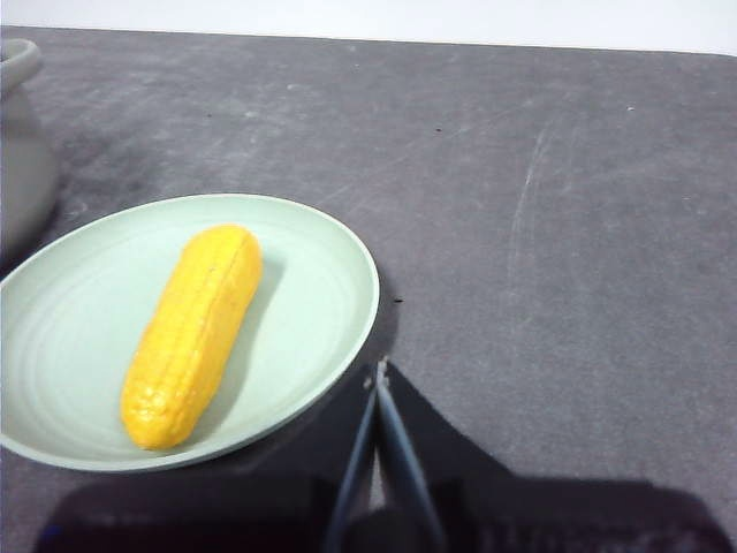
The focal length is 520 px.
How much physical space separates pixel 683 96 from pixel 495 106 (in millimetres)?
201

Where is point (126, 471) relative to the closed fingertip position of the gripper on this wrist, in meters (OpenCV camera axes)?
(-0.093, 0.047, 0.059)

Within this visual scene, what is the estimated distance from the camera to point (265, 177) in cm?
41.9

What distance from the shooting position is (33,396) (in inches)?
9.50

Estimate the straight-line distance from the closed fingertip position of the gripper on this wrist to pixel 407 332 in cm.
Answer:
15.1

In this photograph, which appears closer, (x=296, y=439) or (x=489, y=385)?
(x=296, y=439)

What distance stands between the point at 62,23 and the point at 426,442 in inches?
37.22

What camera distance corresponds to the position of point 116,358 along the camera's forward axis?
0.263m

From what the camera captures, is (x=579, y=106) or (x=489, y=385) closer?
(x=489, y=385)

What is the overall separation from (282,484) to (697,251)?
35.6 centimetres

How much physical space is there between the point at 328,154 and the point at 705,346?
0.312m

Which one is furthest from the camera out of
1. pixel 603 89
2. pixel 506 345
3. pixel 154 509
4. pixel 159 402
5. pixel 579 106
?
pixel 603 89

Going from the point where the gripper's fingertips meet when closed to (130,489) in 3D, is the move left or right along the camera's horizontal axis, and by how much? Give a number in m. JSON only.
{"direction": "left", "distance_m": 0.026}

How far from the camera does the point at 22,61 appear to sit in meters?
0.261

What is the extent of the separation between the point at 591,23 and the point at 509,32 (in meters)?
0.101

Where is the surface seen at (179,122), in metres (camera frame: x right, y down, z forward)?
(-0.191, -0.147, 0.502)

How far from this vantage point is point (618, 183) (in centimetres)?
40.5

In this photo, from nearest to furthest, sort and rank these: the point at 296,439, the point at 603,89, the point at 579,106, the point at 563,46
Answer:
1. the point at 296,439
2. the point at 579,106
3. the point at 603,89
4. the point at 563,46

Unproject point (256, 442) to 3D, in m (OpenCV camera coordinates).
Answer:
(-0.054, 0.074, 0.230)

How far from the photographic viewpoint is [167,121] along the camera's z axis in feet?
1.657

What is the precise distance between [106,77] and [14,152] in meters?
0.369

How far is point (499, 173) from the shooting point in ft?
1.381

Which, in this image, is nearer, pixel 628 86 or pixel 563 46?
pixel 628 86

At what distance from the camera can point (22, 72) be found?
26.1 centimetres

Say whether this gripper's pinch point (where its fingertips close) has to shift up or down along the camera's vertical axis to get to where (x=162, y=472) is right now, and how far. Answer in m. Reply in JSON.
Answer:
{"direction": "down", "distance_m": 0.055}

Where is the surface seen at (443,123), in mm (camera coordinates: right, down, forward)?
(64, -145, 499)

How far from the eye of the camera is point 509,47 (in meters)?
0.689
